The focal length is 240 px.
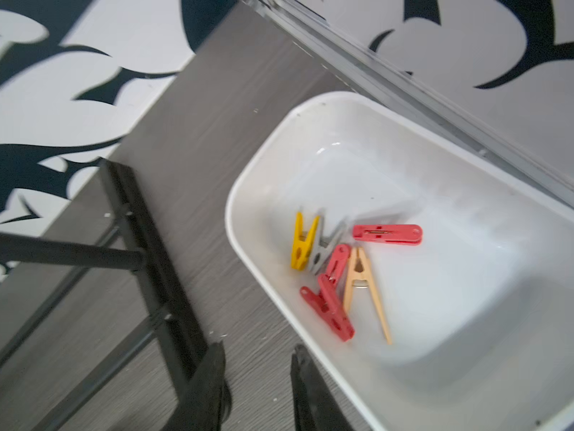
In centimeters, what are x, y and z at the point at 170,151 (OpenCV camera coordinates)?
(-18.9, -9.6, 37.4)

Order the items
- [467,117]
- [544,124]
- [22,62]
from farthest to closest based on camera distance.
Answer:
[22,62]
[467,117]
[544,124]

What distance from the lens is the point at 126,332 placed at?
31.8 centimetres

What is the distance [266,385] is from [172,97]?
1.421 feet

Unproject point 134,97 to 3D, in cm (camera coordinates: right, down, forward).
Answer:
(-27.6, -19.9, 41.2)

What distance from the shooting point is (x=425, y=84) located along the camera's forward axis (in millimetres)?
288

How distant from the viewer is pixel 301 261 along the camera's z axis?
0.805ft

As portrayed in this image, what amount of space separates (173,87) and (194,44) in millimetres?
78

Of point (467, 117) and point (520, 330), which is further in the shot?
point (467, 117)

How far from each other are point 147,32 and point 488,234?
0.50 meters

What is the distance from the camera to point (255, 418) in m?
0.24

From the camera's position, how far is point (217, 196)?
31.7 cm

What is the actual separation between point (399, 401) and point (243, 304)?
16.0cm

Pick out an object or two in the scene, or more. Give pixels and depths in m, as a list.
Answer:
- white tub [492,261]: 0.206 m

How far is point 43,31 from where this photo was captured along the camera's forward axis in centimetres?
29.7

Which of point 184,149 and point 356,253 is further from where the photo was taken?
point 184,149

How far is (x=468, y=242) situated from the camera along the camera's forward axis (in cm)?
21.4

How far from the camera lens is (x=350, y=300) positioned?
0.23 meters
